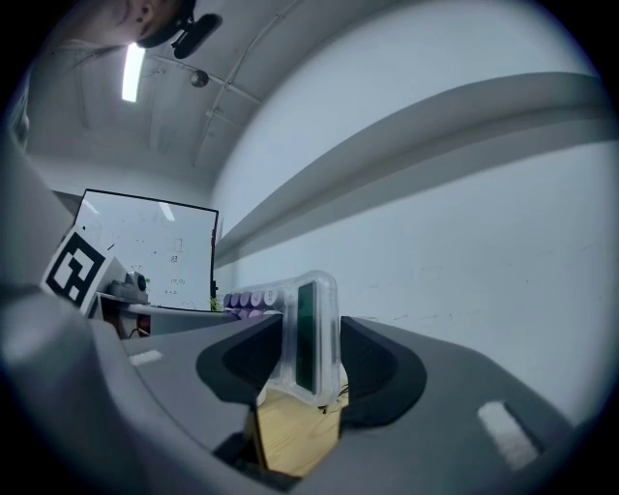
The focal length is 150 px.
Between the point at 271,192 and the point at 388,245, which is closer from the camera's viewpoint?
the point at 388,245

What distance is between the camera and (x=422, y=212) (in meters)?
0.34

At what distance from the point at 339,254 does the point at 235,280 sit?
98.8 cm

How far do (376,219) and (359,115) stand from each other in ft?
1.03

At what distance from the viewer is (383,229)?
406 millimetres

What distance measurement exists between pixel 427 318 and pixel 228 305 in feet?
1.40

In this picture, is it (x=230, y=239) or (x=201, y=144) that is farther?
(x=201, y=144)

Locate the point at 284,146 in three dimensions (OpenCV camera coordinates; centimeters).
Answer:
(-11.8, -43.2, 57.0)

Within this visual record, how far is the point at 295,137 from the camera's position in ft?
1.72

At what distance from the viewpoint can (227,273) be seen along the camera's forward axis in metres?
1.27

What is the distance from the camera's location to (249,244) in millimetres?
1004

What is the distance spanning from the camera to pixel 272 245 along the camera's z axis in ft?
2.59

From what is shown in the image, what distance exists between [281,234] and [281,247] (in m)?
0.07

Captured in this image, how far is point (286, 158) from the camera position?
0.54m

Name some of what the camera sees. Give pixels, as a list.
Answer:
- whiteboard (144, 252)
- green screen (306, 334)

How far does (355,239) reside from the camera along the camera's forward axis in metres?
0.47

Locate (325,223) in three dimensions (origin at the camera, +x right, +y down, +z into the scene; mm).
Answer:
(53, -79, 558)
